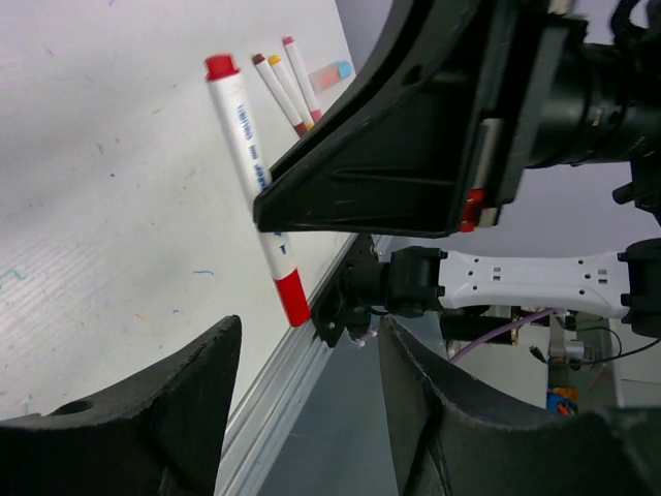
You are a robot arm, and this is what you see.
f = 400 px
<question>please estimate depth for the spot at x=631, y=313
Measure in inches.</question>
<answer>16.0 inches</answer>
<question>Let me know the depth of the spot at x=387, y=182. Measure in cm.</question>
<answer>16.2 centimeters</answer>
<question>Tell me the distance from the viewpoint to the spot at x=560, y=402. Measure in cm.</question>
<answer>239.5 centimeters</answer>
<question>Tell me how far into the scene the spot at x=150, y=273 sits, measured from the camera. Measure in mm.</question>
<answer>324 millimeters</answer>
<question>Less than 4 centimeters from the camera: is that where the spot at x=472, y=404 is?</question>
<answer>No</answer>
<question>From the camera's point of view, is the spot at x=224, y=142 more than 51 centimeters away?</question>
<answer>No</answer>
